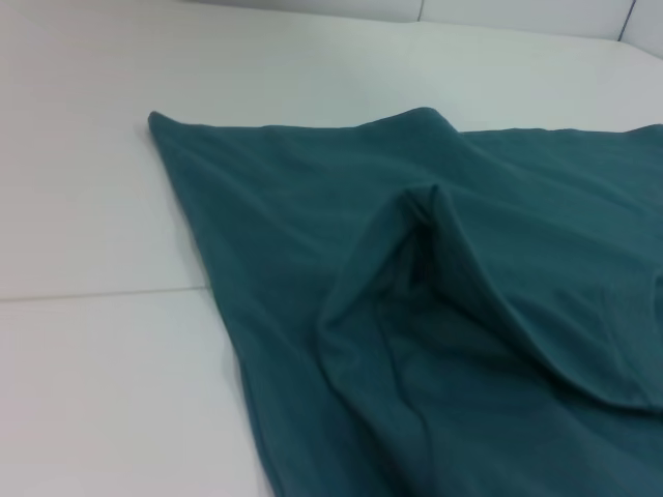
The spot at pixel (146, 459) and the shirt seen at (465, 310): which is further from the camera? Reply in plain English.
The shirt seen at (465, 310), by depth.

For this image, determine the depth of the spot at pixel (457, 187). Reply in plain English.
About 45.2cm from the camera.

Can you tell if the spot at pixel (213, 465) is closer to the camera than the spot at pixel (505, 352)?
yes

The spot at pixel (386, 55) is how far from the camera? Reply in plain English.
The depth is 74.3cm.

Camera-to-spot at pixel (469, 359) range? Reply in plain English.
It's about 30.6cm away.

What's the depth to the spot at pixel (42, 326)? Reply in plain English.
Estimated at 28.2cm.

